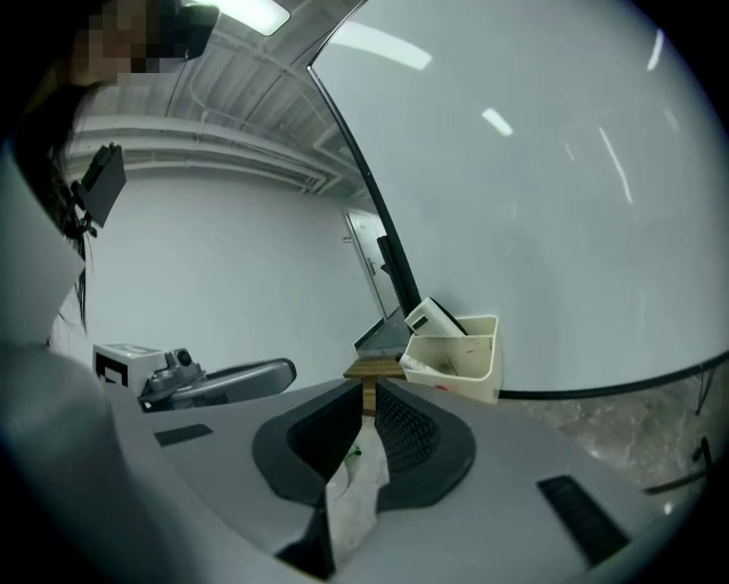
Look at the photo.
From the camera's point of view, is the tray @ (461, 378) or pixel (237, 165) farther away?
The more distant is pixel (237, 165).

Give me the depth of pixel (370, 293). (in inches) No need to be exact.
110 in, roughly.

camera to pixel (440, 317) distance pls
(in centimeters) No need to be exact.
It's roughly 23 cm from the lens.

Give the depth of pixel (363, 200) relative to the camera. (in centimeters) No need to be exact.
It's about 355 cm away.

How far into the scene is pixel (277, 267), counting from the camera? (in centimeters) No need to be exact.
163 cm or so.

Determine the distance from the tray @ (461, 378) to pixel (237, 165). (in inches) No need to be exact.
Roughly 89 in.

